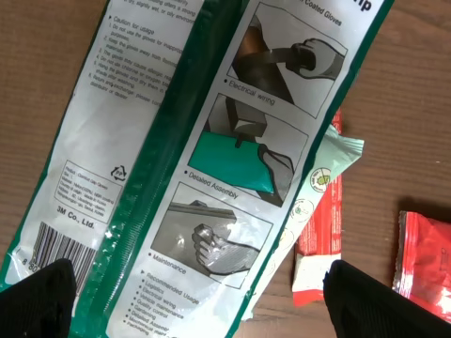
| lateral correction for the barcode seen at (56, 247) | left 7.6 centimeters |
| the packet seen at (132, 184) left-right offset from the jaws | left 3.3 centimeters |
| the barcode seen at (56, 247) forward offset from the jaw tips along the tool axis | 5.9 centimeters |
